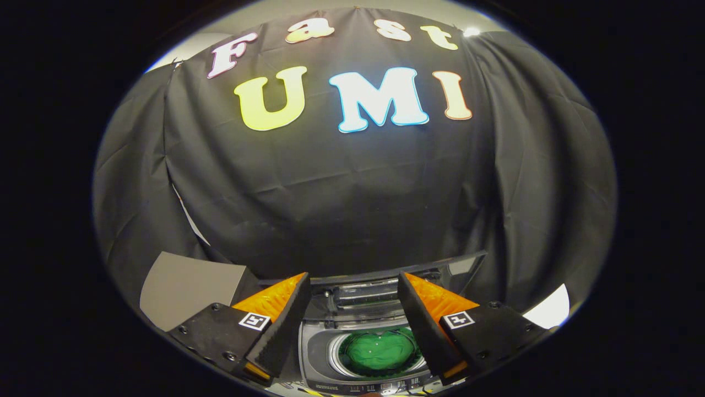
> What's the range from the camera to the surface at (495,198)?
Roughly 693 millimeters.
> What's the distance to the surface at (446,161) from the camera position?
Somewhere near 733 millimeters.
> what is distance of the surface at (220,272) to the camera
Maybe 240 millimeters.
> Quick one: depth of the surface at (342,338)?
Close to 344 millimeters.
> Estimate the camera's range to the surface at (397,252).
Close to 951 millimeters.
